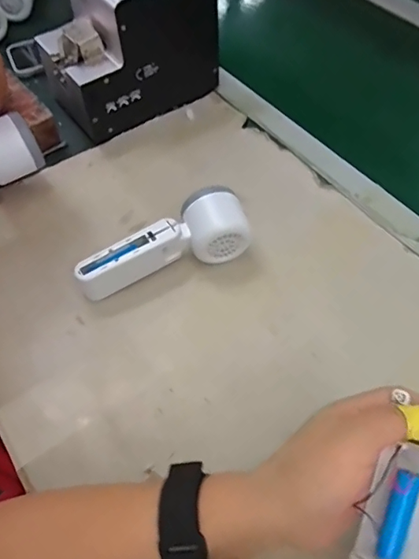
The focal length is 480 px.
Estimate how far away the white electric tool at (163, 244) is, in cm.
46.2
